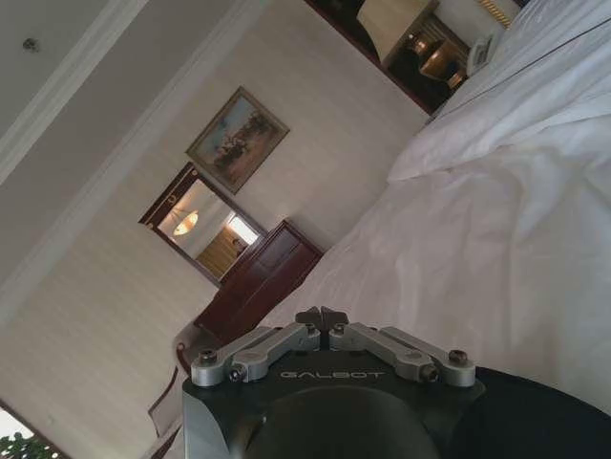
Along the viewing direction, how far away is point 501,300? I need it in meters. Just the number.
0.34
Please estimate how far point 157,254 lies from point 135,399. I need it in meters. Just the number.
1.47
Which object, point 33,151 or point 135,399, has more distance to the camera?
point 135,399
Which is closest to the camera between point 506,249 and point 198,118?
point 506,249
